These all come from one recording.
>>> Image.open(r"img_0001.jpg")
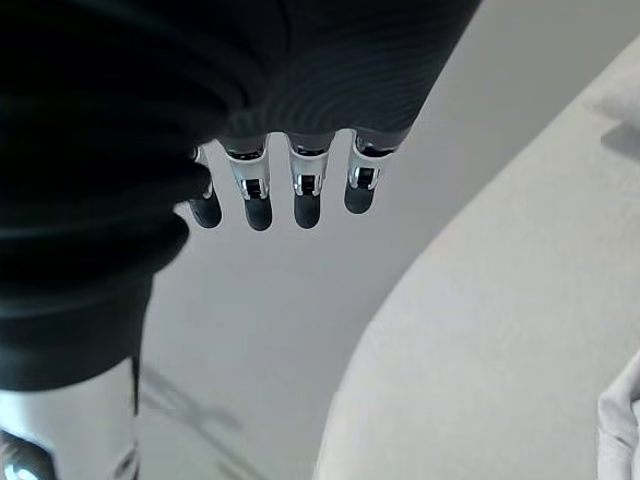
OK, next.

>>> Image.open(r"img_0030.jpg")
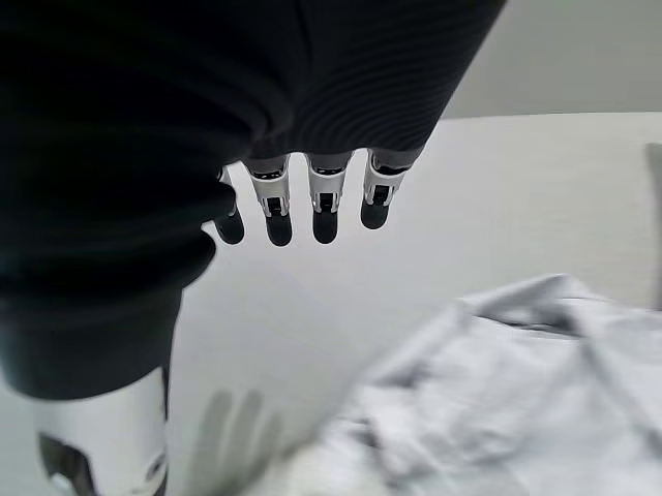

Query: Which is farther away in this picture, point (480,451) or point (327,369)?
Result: Point (327,369).
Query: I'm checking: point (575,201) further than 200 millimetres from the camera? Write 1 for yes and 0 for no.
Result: 1
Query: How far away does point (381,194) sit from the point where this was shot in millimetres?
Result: 144 millimetres.
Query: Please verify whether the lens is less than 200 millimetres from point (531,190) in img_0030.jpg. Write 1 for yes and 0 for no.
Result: 0
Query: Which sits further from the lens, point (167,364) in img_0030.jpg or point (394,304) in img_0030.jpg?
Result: Point (394,304) in img_0030.jpg.
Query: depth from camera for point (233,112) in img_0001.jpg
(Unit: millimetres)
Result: 73 millimetres.
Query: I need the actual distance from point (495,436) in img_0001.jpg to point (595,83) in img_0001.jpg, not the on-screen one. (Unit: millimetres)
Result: 403 millimetres.
